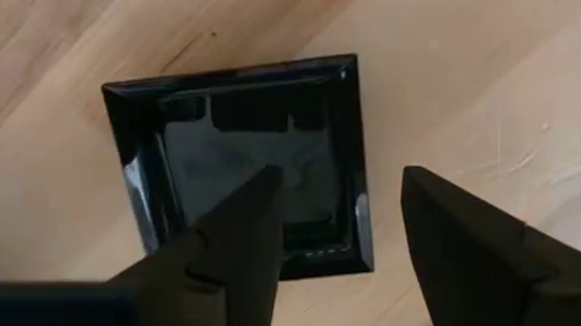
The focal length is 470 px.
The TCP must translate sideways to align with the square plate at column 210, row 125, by 3 cm left.
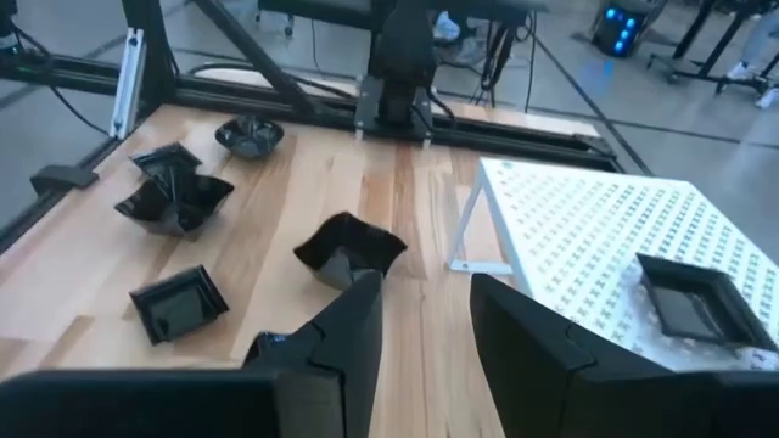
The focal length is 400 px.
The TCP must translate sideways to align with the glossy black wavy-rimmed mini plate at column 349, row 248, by 5 cm left.
